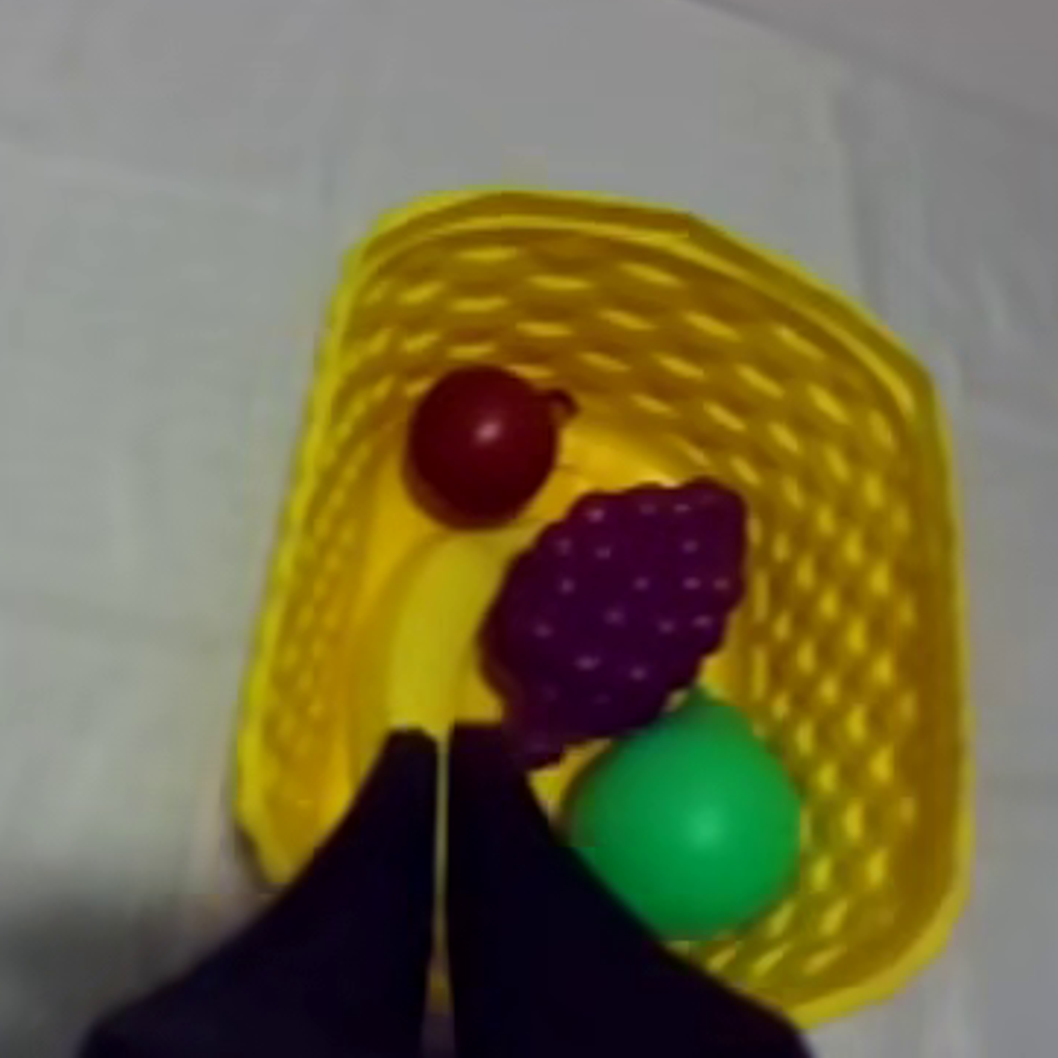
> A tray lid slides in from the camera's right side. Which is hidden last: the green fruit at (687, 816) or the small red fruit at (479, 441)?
the small red fruit
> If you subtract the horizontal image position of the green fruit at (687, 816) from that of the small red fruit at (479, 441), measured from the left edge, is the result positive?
no
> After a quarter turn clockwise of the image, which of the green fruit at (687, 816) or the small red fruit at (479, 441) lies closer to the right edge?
the small red fruit
